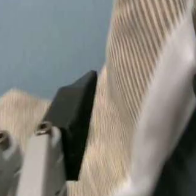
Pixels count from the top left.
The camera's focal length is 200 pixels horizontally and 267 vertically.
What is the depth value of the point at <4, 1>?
58.6 centimetres

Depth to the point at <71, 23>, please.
61.3 centimetres

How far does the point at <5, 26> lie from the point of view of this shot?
60.6 centimetres

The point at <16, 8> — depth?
59.4 centimetres

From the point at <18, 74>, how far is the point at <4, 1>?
16.2 centimetres

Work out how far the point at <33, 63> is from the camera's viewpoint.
63.8 centimetres

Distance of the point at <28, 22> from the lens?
60.6 centimetres

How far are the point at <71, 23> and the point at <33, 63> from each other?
14.9 centimetres

